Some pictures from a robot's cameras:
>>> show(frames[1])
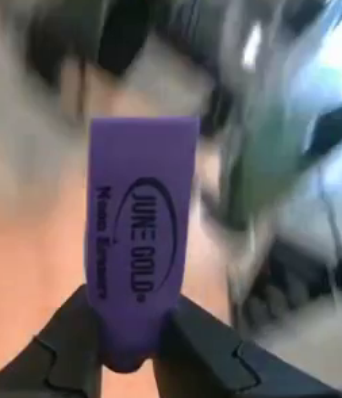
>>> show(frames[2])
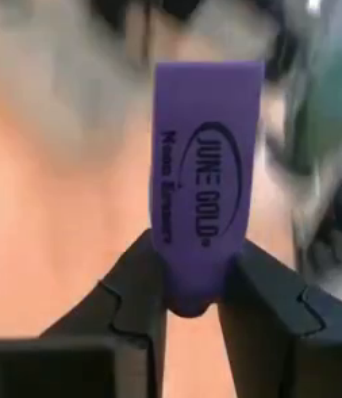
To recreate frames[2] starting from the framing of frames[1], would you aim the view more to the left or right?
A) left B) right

A

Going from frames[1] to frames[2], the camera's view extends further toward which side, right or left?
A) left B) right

A

